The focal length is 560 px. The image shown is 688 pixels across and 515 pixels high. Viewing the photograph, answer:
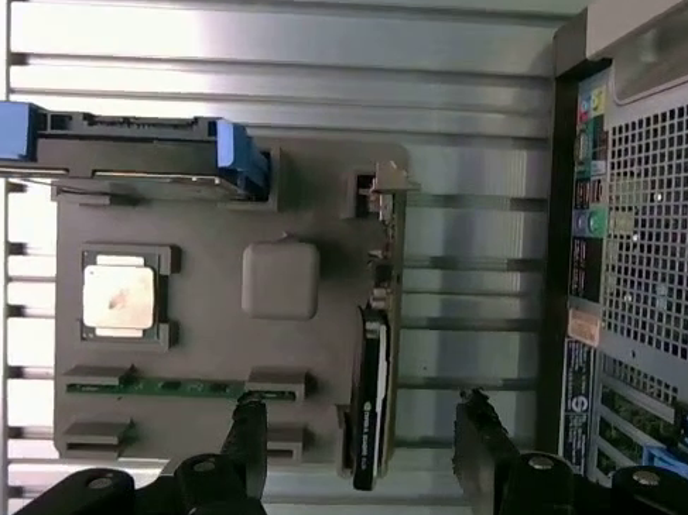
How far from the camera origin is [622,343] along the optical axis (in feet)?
0.94

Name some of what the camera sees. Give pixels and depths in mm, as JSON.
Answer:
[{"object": "green memory stick", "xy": [156, 387], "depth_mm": 337}, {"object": "holder", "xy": [212, 368], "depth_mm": 354}, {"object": "gpu", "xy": [369, 387], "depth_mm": 282}]

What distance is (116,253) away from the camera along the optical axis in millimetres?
336

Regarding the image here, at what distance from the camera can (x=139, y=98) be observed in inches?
13.63

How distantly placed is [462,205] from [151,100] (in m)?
0.21

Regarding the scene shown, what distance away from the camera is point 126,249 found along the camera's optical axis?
0.34 metres

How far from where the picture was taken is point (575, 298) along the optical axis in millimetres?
339

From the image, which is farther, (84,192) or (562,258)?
(562,258)

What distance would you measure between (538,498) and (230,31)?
1.077 feet

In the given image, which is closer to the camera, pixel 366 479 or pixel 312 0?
pixel 366 479

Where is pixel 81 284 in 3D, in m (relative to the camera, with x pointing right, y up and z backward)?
(-0.164, -0.017, -0.344)

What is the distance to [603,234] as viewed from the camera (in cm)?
30.8

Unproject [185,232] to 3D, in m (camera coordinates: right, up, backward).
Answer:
(-0.099, 0.016, -0.346)

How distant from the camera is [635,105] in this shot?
27.9cm

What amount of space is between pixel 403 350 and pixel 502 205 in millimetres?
114

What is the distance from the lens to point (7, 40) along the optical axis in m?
0.34

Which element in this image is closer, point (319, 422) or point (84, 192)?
point (84, 192)

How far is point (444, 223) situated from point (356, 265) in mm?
63
